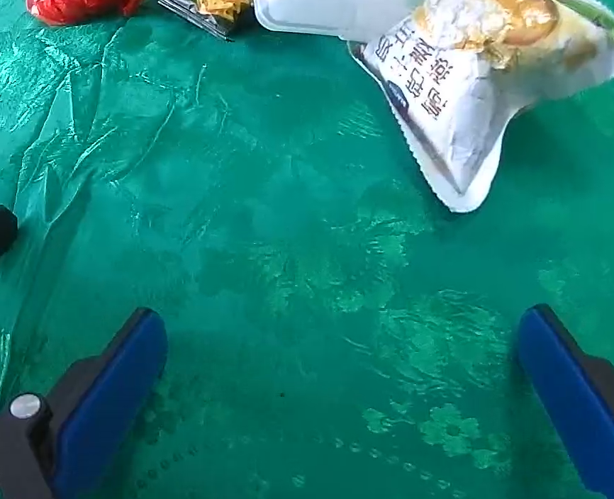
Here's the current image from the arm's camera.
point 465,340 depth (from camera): 11 cm
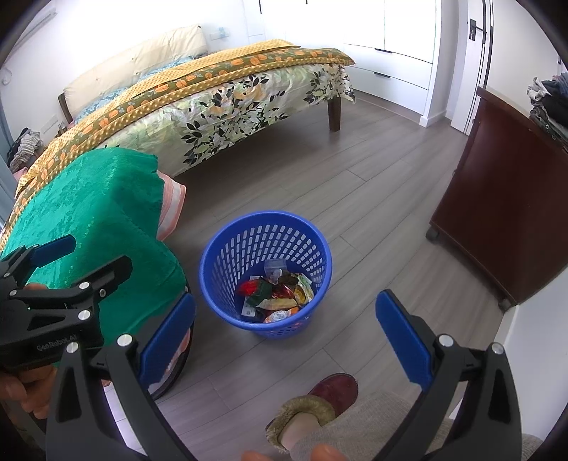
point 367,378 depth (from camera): 45 cm
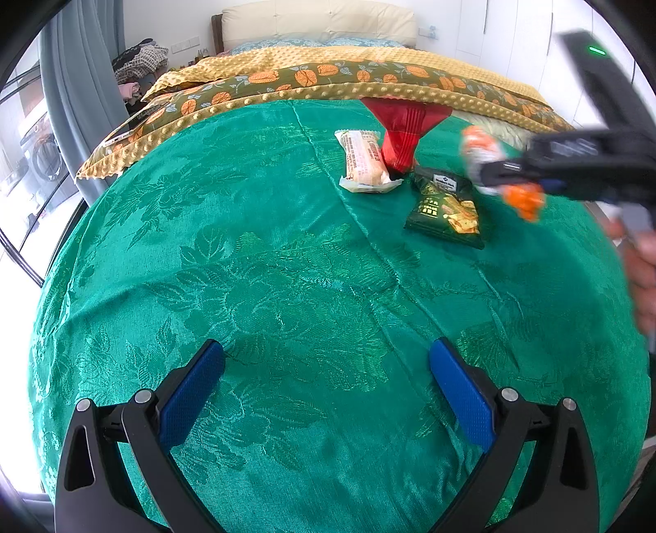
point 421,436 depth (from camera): 8 cm
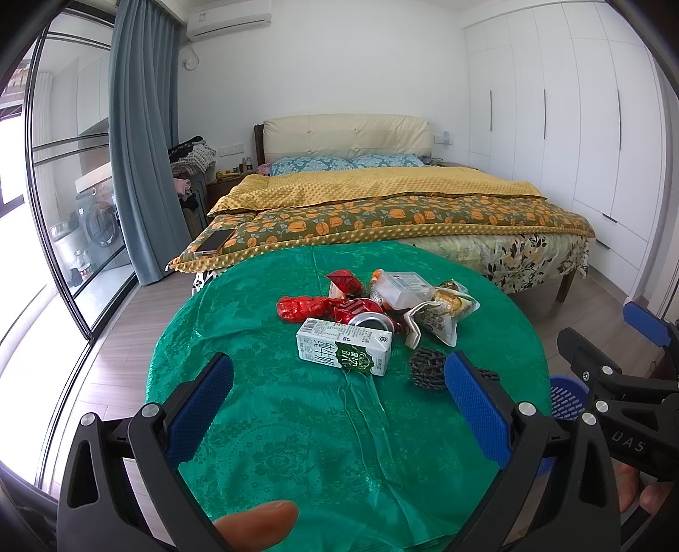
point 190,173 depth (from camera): 188 cm
